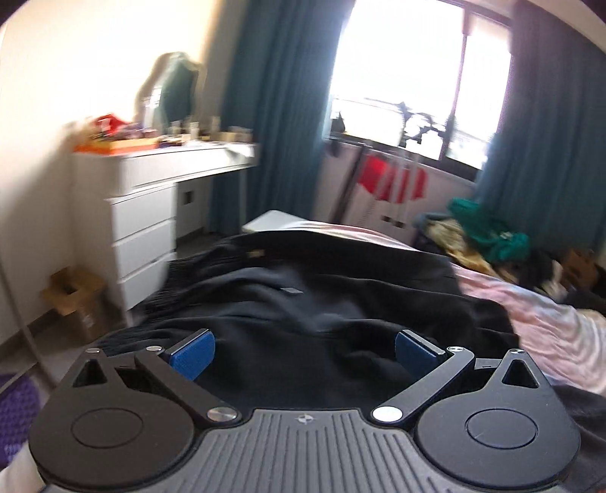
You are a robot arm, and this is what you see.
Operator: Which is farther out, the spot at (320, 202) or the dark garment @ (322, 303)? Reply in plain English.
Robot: The spot at (320, 202) is more distant.
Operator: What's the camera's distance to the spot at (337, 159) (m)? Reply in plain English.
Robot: 1.93 m, roughly.
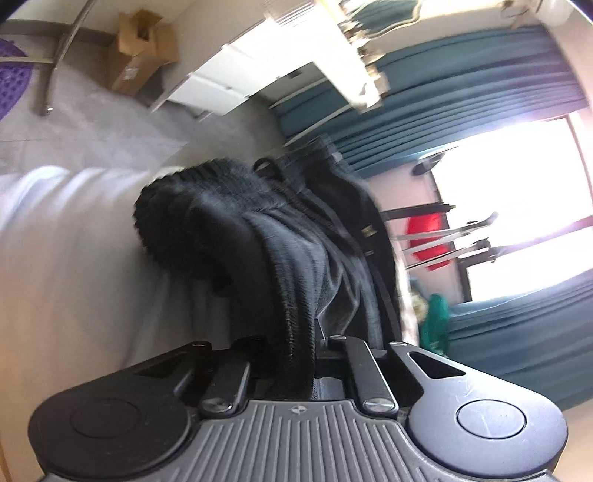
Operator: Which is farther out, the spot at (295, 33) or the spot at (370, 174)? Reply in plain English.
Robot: The spot at (370, 174) is more distant.
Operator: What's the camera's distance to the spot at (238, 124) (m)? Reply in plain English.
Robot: 1.53 m, roughly.
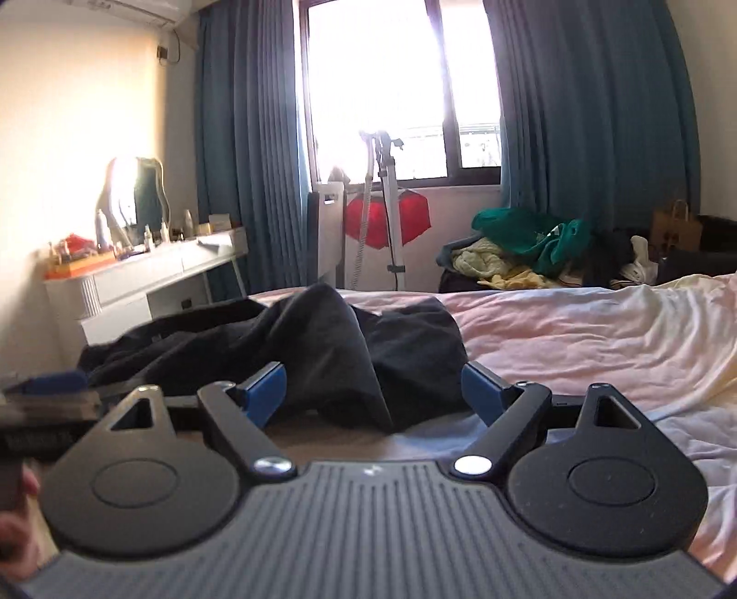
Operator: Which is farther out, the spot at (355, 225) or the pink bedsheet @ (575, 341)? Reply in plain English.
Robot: The spot at (355, 225) is more distant.
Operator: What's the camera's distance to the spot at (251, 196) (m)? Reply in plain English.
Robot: 2.05 m, roughly.
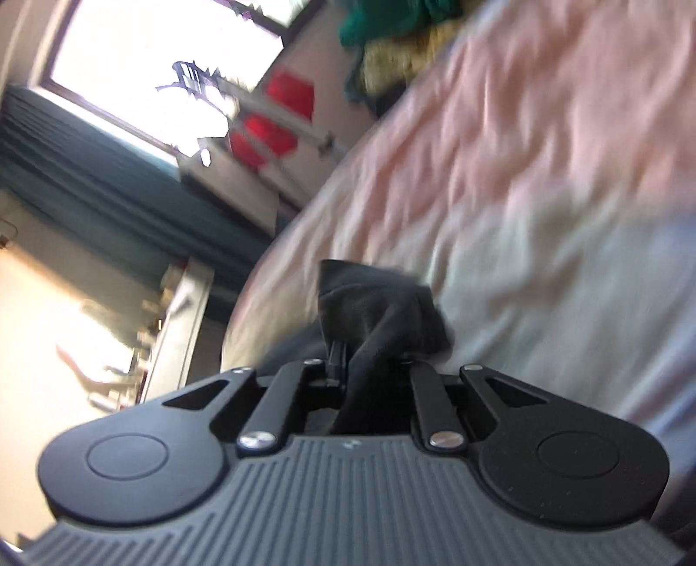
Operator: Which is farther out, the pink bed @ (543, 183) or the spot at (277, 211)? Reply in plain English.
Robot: The spot at (277, 211) is more distant.
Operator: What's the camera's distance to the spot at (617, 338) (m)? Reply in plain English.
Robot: 0.12 m, roughly.
